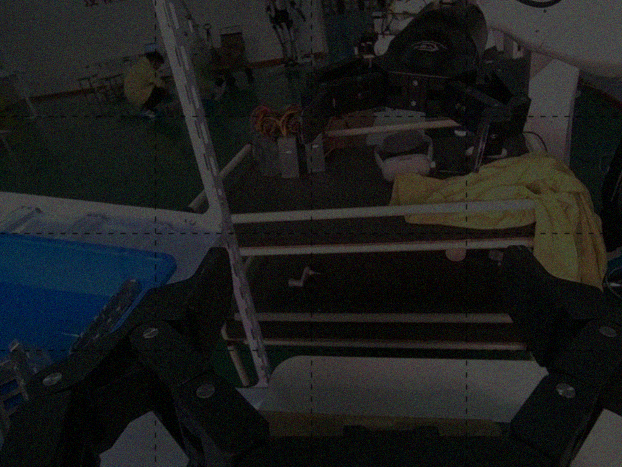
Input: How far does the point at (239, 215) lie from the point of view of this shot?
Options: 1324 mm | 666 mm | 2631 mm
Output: 1324 mm
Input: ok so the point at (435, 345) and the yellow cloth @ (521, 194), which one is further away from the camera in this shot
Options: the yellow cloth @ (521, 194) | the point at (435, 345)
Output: the point at (435, 345)
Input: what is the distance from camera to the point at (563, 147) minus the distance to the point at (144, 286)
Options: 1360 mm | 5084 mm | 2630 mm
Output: 1360 mm
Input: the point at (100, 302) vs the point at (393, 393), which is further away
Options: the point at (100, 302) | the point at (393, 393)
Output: the point at (393, 393)
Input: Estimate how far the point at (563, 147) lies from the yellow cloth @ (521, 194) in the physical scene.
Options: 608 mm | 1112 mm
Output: 1112 mm
